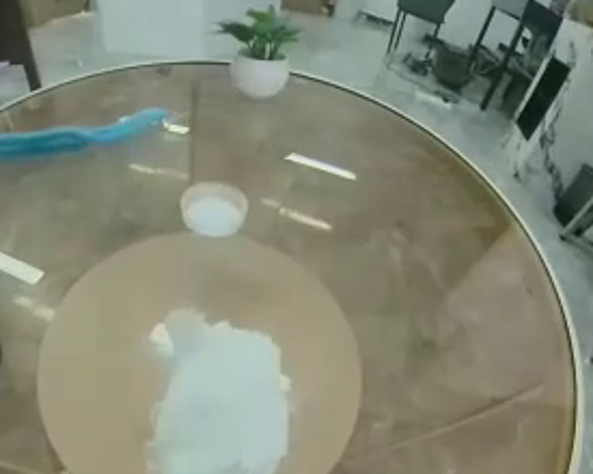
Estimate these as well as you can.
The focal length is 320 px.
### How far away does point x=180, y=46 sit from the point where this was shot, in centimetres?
167.4 cm.

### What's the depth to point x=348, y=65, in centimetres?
213.3 cm.

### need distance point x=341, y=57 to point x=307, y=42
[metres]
0.346 m.

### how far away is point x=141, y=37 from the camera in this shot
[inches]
65.8 in.

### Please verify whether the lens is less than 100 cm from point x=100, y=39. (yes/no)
No.

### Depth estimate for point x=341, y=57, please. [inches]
89.4 in.

